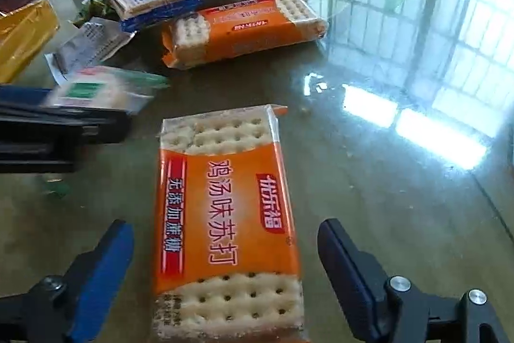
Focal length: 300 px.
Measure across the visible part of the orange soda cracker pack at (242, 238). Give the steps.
True size ~ 5.7 cm
Edges: (153, 249), (295, 232)
Apparent size = sqrt((295 - 153)**2 + (249 - 232)**2) = 143 px
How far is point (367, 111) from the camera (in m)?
0.188
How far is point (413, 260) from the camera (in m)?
0.126
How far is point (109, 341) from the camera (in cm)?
12.8
